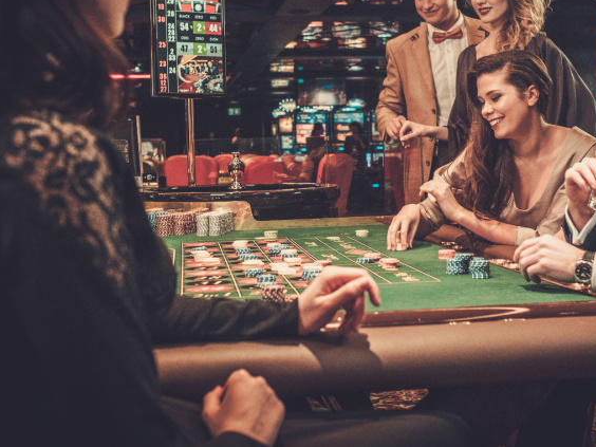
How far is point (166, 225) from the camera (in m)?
2.859
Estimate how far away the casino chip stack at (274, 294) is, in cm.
148.4
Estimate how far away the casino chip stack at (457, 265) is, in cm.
188.8
